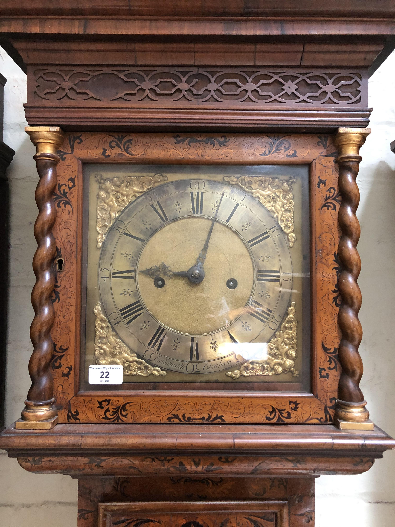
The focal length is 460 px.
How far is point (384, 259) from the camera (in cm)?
67.8
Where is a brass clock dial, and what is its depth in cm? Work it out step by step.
Location: (196, 277)
Edge pixels: (147, 193), (243, 359)
Apparent span = sqrt((243 - 147)**2 + (359 - 193)**2) = 192 px
Physical span ~ 22.7 cm
Distance = focal length * physical span / apparent span = 460 * 22.7 / 192 = 54.4 cm
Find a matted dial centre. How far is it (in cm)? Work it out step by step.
Location: (206, 293)
Edge pixels: (187, 217), (205, 332)
Apparent span = sqrt((205 - 187)**2 + (332 - 217)**2) = 116 px
Physical span ~ 13.7 cm
Distance = focal length * physical span / apparent span = 460 * 13.7 / 116 = 54.3 cm
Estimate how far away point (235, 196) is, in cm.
55.4
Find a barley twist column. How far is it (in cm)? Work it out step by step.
Location: (349, 284)
Edge pixels: (349, 128), (351, 427)
Apparent span = sqrt((351 - 349)**2 + (427 - 128)**2) = 299 px
Physical span ~ 34.0 cm
Distance = focal length * physical span / apparent span = 460 * 34.0 / 299 = 52.3 cm
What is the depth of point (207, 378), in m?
0.538
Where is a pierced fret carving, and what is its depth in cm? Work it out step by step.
Location: (199, 87)
Edge pixels: (36, 84), (360, 87)
Apparent span = sqrt((360 - 36)**2 + (87 - 84)**2) = 324 px
Physical span ~ 37.3 cm
Distance = focal length * physical span / apparent span = 460 * 37.3 / 324 = 53.0 cm
